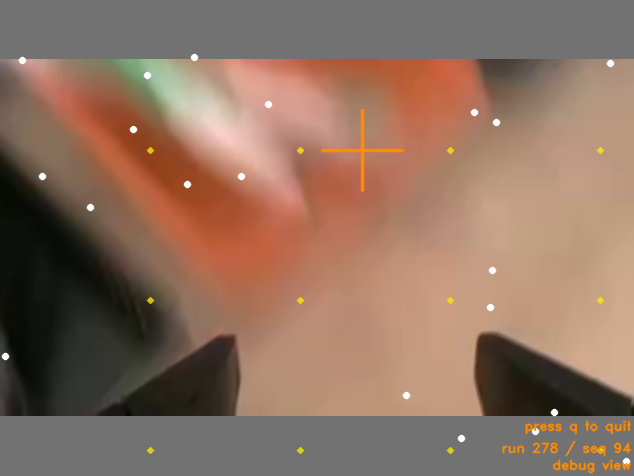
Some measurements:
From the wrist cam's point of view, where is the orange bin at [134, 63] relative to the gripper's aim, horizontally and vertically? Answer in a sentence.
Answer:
Translate 0.065 m to the left and 0.058 m up.
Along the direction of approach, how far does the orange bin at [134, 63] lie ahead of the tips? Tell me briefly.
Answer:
0.081 m ahead.
